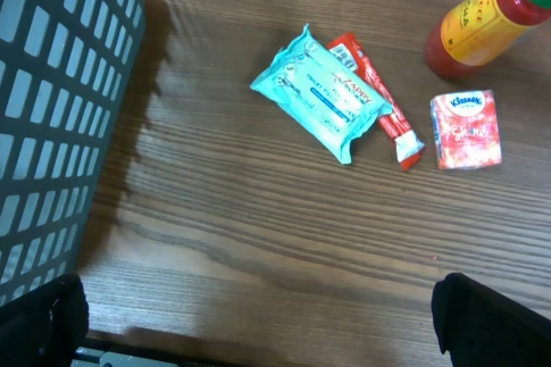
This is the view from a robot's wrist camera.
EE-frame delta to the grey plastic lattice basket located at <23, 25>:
left: 4.9 in, up: 2.1 in, forward: 5.2 in
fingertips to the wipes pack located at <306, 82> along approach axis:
11.3 in
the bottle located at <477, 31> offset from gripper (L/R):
right: 6.8 in
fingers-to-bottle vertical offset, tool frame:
up: 1.5 in
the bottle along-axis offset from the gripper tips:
9.6 in
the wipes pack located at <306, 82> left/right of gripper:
right
